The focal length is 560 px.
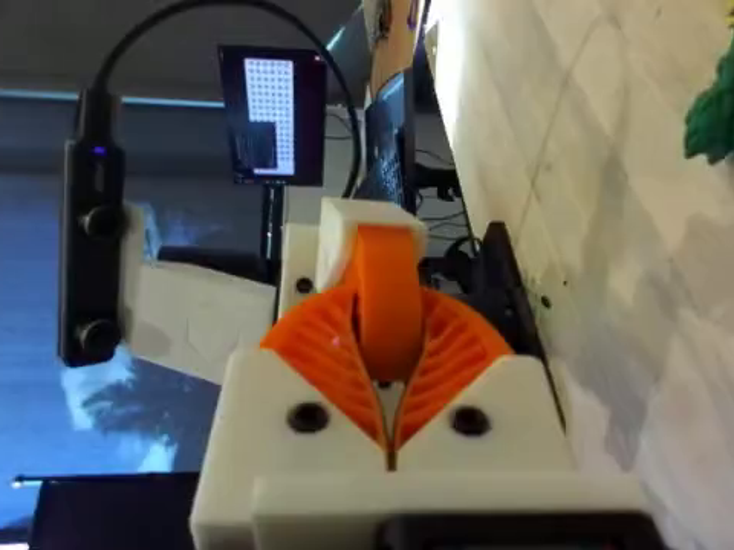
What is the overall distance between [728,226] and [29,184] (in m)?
2.92

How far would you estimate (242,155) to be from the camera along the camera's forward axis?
6.755 feet

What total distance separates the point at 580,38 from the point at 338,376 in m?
0.31

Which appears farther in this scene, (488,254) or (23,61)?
(23,61)

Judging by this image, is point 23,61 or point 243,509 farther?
point 23,61

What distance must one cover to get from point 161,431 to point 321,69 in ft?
4.67

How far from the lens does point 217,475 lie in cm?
12.5

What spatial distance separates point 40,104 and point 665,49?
3.20 metres

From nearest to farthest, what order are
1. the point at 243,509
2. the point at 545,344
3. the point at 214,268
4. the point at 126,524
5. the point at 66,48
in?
1. the point at 243,509
2. the point at 214,268
3. the point at 545,344
4. the point at 126,524
5. the point at 66,48

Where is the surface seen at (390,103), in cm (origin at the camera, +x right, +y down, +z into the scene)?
(3.8, -27.7, 89.4)

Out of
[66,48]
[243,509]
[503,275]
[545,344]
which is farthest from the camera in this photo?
[66,48]

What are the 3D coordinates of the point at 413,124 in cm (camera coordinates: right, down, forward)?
(6.4, -20.6, 76.2)

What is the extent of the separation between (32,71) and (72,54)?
219 millimetres

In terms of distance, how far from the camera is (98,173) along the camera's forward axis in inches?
11.31

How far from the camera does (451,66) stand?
0.66 m

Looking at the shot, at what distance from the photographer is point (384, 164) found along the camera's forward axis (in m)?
0.88

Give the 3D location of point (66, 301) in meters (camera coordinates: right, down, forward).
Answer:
(-0.155, 0.014, 0.292)

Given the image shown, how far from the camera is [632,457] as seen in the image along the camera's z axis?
30.0 centimetres

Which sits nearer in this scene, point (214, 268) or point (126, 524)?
point (214, 268)

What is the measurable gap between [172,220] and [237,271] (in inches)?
96.71

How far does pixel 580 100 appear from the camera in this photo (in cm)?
36.2

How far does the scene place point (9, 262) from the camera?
234.9cm

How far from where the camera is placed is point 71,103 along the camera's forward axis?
2.86m
